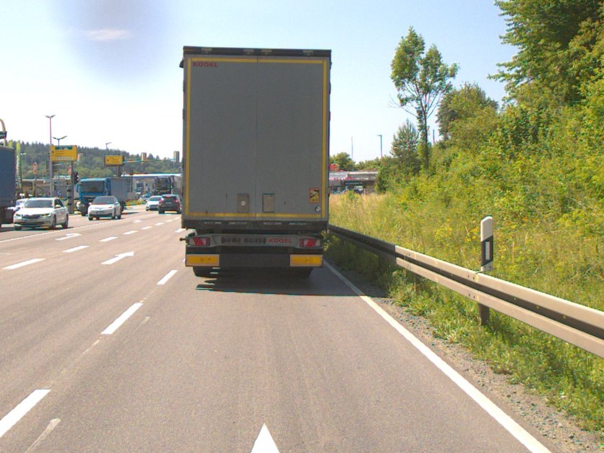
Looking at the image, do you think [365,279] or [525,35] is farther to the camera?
[525,35]

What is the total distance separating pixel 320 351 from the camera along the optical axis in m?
9.25

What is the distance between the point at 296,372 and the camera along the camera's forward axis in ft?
26.6

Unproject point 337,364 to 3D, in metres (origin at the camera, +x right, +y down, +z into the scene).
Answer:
(0.33, 1.24, 8.52)

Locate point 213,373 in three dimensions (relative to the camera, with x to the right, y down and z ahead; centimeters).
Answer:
(-79, 123, 795)

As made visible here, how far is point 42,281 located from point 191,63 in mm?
4852

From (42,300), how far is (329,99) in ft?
18.6

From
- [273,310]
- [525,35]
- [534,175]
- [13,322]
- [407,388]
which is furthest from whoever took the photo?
[525,35]

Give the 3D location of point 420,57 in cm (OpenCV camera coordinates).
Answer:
(623, -847, 4713)

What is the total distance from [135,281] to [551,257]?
7548 mm

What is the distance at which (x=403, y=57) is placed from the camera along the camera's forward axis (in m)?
47.7

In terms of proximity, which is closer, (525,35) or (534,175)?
(534,175)

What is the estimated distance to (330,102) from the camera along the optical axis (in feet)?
50.2

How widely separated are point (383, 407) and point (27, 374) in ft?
10.4

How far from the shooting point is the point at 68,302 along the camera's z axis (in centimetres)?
1334

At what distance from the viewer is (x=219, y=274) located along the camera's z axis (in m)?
18.4

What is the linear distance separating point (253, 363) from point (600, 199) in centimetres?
1458

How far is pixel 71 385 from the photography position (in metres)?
7.46

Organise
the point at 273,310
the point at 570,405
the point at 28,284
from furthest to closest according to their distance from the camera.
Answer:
the point at 28,284
the point at 273,310
the point at 570,405

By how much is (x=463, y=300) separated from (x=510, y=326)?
2.16 meters

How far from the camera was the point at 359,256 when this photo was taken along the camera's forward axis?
67.5ft

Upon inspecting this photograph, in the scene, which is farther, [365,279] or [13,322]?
[365,279]

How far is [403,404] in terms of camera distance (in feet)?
22.6
